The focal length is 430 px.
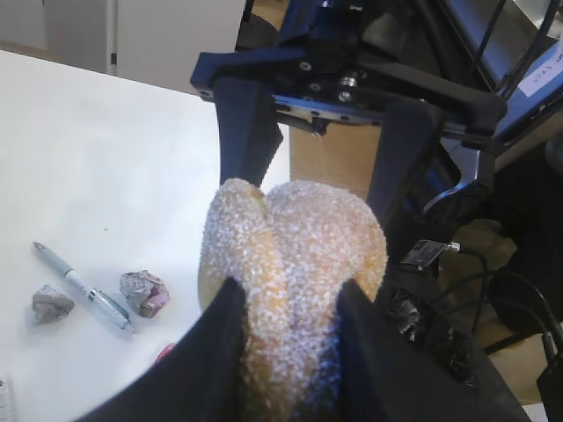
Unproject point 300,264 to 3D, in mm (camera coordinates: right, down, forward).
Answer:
(5, 17, 107)

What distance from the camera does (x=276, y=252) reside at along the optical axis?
11.0 cm

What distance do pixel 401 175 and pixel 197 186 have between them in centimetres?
45.2

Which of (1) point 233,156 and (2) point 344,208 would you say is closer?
(2) point 344,208

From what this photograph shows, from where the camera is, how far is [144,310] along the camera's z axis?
0.44 m

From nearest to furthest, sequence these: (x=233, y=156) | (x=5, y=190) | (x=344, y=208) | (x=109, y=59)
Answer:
1. (x=344, y=208)
2. (x=233, y=156)
3. (x=5, y=190)
4. (x=109, y=59)

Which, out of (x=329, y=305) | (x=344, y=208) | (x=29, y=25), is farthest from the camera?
(x=29, y=25)

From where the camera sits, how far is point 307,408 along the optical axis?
3.78 inches

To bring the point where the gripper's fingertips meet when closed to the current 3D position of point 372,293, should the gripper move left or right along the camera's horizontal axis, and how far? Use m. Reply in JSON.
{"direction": "right", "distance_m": 0.023}

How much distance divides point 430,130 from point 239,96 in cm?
8.5

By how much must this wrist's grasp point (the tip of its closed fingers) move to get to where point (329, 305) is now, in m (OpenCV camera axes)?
(0.009, -0.006, -0.018)

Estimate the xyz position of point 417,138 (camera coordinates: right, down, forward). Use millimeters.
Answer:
(53, -23, 170)

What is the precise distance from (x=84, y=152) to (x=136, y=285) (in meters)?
0.23

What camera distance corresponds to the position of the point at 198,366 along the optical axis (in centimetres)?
7.7

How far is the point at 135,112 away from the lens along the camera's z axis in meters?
0.65

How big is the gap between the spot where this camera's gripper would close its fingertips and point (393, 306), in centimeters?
42.8

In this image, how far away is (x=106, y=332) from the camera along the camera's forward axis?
1.402 feet

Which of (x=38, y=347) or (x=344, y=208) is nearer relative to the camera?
(x=344, y=208)

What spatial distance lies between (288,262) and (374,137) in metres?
2.14

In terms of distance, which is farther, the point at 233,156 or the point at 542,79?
the point at 542,79

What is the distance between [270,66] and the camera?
0.20 meters

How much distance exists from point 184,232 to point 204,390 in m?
0.48

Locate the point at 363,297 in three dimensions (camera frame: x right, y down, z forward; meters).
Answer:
(0.020, 0.024, 0.104)

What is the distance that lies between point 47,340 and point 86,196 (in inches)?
7.17

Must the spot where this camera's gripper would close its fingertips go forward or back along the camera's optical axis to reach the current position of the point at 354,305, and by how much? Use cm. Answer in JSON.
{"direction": "back", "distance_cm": 2.1}

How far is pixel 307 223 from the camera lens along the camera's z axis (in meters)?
0.12

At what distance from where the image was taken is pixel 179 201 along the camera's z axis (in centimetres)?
56.4
